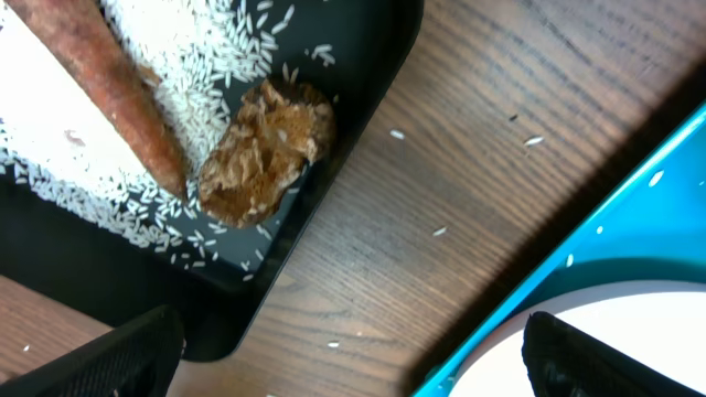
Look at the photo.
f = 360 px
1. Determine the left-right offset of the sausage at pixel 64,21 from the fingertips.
0.101 metres left
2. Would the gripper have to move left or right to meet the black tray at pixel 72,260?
left
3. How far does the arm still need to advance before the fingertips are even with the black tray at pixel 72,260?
roughly 0.068 metres
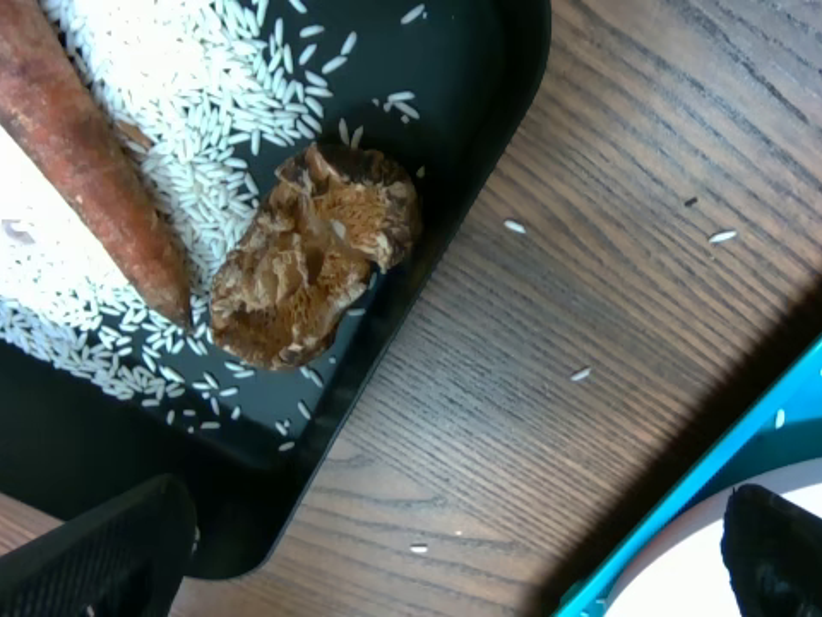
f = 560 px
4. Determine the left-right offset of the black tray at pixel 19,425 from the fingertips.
0.138 metres left
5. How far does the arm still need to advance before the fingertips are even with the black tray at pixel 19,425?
roughly 0.068 metres
